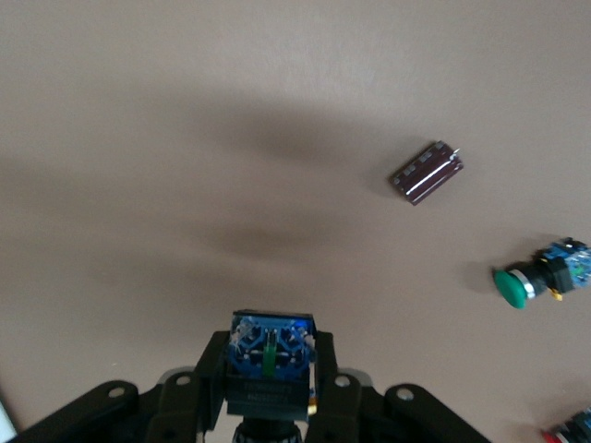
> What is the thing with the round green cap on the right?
It looks like a push button with a blue-and-black contact block behind it.
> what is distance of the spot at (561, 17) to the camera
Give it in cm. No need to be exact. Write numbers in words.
twenty-seven centimetres
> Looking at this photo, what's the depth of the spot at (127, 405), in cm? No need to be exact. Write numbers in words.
eleven centimetres
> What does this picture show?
It shows a robot gripper with a blue-and-black component between its fingers, above a pale surface with a few electrical parts scattered on it.
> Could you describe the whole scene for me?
Black gripper fingers reach in from the bottom of the view over a plain beige-grey surface, with a blue-and-black component between them. A dark maroon cylinder lies toward the upper right, and a green-capped push button lies at the right edge. Part of another dark item with some red on it shows in the bottom right corner, and soft shadows fall across the surface.
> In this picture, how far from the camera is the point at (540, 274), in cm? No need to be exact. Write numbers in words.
thirty-two centimetres
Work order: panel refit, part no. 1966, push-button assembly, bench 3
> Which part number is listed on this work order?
Part no. 1966
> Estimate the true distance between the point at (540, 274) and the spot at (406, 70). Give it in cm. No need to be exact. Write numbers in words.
twenty-two centimetres
